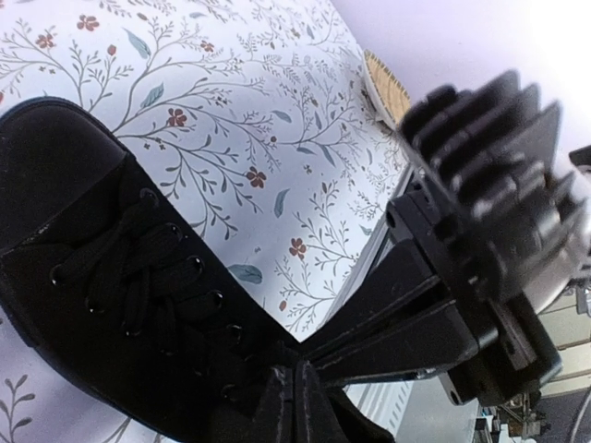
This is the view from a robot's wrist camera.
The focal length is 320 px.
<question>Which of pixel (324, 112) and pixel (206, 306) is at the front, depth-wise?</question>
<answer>Pixel (206, 306), by the look of it.</answer>
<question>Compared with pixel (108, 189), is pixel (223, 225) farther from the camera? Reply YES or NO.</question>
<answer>YES</answer>
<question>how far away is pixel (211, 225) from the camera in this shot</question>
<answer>The camera is 19.0 centimeters from pixel (211, 225).</answer>
